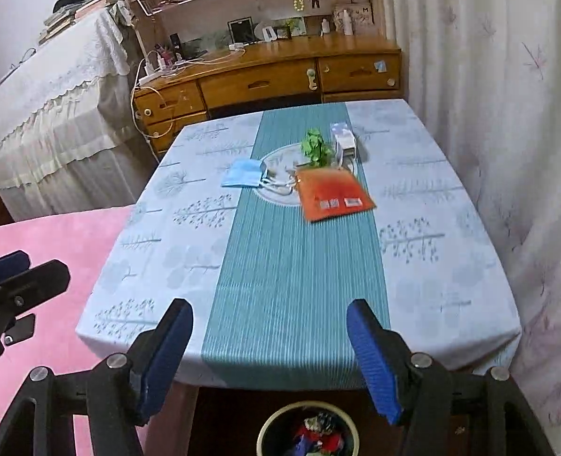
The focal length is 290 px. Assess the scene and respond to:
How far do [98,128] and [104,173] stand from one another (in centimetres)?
29.3

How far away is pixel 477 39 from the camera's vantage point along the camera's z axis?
0.439m

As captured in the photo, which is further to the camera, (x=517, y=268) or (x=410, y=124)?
(x=410, y=124)

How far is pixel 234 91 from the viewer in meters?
1.142

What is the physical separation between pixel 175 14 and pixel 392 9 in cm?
117.9

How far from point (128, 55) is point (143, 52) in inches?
3.39

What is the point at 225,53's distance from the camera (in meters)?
1.290

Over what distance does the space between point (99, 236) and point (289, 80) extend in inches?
36.72

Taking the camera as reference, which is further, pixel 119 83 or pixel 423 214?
pixel 119 83

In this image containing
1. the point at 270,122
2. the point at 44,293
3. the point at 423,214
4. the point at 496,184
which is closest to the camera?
the point at 44,293

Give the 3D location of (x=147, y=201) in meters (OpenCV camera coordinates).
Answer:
(-0.301, -0.060, 0.606)

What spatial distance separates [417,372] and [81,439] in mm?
643

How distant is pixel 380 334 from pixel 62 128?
1718 mm

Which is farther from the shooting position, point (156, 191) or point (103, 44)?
point (103, 44)

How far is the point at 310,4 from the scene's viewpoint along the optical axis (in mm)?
999

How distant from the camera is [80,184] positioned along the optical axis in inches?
56.43

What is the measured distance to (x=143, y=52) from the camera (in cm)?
118.8

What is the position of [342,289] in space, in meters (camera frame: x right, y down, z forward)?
(0.083, 0.083, 0.376)

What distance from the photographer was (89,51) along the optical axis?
40.26 inches

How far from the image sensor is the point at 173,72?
3.984ft

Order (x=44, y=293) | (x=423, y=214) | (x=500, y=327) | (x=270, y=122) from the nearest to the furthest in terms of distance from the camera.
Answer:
(x=44, y=293)
(x=500, y=327)
(x=423, y=214)
(x=270, y=122)

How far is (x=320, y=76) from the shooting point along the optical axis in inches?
41.79

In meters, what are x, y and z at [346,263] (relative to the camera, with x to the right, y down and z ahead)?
(0.094, 0.051, 0.404)
